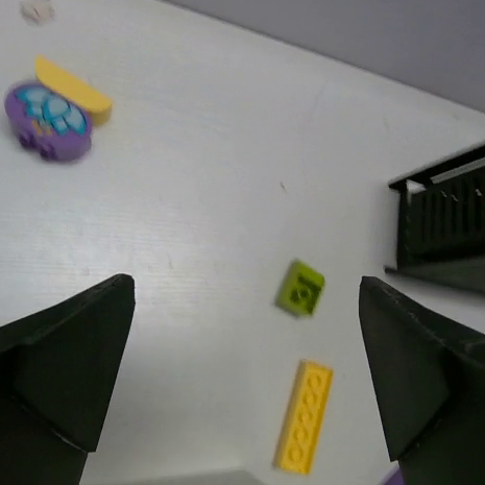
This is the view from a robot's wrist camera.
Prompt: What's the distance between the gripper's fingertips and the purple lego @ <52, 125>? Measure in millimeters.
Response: The gap is 240 millimeters.

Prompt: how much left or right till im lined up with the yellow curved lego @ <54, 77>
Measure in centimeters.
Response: Just about 15.4 centimeters to the left.

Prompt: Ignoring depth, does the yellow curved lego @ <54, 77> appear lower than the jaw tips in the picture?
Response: No.

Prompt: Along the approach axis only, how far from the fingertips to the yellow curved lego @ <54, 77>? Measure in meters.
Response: 0.212 meters from the fingertips.

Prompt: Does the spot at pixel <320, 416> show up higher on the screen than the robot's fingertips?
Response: No.

